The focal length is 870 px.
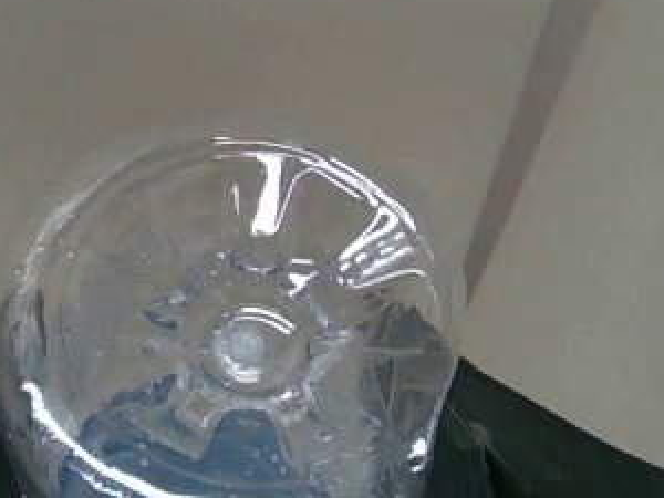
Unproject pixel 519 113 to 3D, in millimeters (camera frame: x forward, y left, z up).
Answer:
(387, -80, 59)

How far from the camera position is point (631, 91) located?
14.03 inches

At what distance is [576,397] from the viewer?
417 mm

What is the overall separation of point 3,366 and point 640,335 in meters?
0.318

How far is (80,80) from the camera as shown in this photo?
11.82 inches

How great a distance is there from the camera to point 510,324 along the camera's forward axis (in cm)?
44.6

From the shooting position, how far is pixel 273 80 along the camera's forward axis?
331 mm

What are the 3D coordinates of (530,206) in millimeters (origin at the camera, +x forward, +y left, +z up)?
(415, -91, 20)

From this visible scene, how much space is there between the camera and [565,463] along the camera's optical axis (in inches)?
3.26

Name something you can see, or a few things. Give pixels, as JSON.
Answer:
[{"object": "clear bottle", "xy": [222, 348]}]

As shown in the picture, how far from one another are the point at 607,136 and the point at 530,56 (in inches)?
1.81

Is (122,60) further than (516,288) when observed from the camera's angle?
No

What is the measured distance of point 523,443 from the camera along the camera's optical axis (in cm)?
8.8

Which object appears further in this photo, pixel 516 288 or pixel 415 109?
pixel 516 288

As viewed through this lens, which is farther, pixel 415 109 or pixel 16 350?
pixel 415 109

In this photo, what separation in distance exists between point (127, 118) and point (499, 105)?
160mm

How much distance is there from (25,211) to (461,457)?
0.278m

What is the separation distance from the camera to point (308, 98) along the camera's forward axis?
13.51 inches
